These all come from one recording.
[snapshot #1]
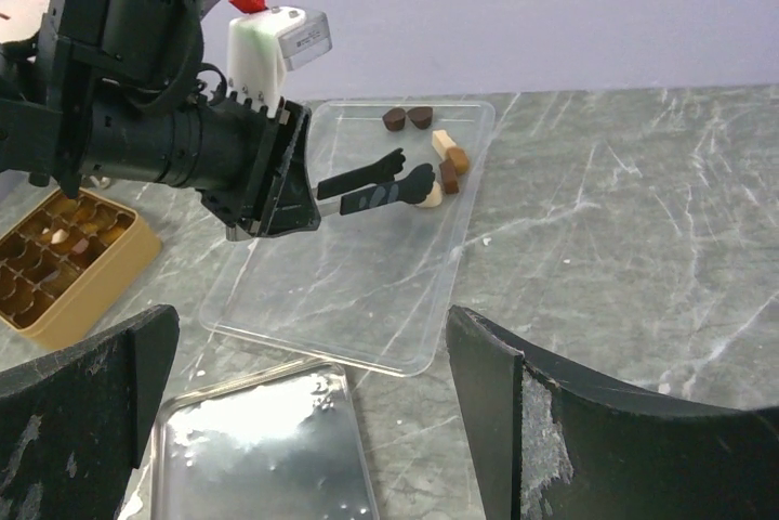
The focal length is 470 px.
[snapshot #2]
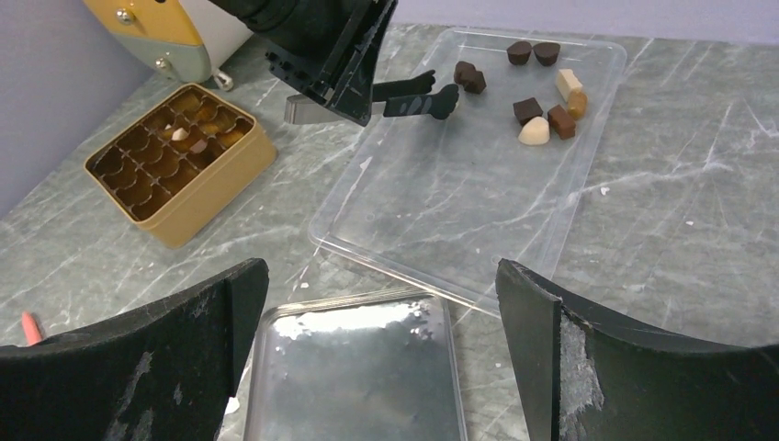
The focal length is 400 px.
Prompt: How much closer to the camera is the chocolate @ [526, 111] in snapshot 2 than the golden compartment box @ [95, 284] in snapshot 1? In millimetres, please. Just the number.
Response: 77

